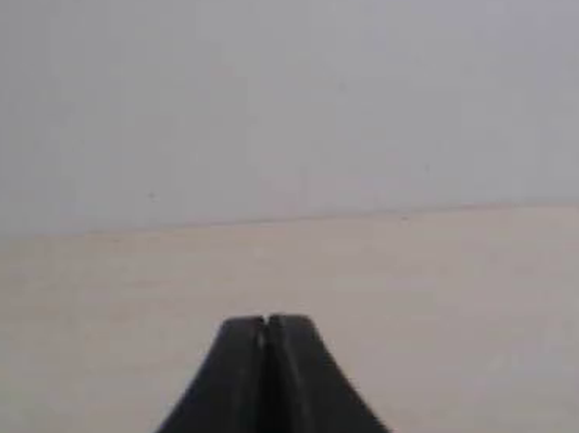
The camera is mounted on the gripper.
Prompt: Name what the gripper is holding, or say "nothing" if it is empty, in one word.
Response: Nothing

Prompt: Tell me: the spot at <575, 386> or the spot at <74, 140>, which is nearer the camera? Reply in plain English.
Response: The spot at <575, 386> is closer to the camera.

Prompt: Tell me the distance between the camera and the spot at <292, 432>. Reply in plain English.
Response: Roughly 8.6 cm from the viewpoint.

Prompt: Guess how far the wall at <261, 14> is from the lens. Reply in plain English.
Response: Its depth is about 63.2 cm.

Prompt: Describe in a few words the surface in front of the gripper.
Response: A plain, pale beige surface

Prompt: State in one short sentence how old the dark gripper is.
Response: I can't tell the gripper's age from a photo.

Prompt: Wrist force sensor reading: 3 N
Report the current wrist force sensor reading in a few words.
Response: 3 N

